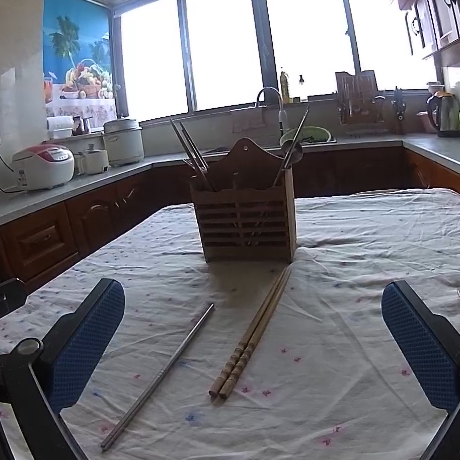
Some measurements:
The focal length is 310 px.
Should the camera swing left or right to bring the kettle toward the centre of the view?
right
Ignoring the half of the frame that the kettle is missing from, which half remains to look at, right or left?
right
